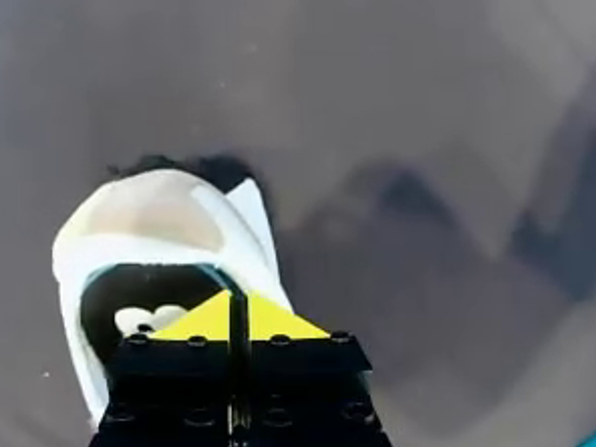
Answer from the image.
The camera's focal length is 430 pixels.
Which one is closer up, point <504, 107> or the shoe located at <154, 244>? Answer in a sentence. Of the shoe located at <154, 244> and point <504, 107>, the one nearer the lens is the shoe located at <154, 244>.
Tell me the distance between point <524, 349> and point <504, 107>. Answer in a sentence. Point <504, 107> lies at a distance from point <524, 349> of about 6.2 inches.
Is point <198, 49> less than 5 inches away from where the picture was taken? no
